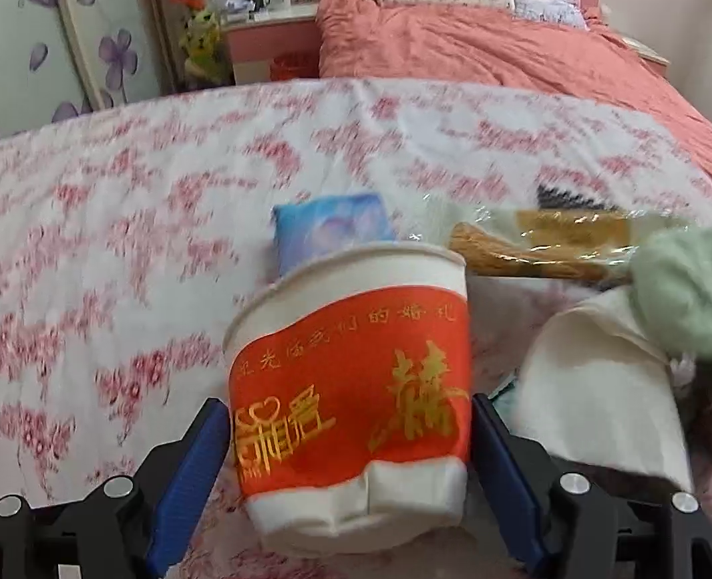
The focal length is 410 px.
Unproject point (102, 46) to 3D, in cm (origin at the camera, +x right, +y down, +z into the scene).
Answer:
(-99.4, -97.1, 119.3)

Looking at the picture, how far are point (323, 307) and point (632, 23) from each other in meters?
2.943

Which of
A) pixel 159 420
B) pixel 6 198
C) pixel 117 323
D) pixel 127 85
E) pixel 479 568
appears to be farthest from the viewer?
pixel 127 85

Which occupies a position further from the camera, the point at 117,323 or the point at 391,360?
the point at 117,323

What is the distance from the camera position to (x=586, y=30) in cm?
150.9

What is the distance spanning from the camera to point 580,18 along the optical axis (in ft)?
5.024

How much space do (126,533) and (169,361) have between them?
112 millimetres

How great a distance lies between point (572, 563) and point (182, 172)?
0.930ft

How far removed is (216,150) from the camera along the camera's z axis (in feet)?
0.880

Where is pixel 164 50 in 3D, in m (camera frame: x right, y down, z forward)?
(-1.025, -1.301, 1.785)

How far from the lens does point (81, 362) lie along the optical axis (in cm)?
16.1

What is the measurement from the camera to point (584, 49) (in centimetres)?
129.8

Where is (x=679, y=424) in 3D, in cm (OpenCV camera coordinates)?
(9.7, 4.0, 9.0)

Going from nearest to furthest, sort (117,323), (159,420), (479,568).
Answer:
(479,568) < (159,420) < (117,323)

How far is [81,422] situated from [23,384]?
0.159 ft

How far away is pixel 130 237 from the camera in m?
0.214

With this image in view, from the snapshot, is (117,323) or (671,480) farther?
(117,323)

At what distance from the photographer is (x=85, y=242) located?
21.2cm

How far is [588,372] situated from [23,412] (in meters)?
0.233

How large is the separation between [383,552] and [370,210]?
14.6cm

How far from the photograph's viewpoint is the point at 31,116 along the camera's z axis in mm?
886

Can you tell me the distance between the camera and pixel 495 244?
0.158 meters

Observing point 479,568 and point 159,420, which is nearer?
point 479,568
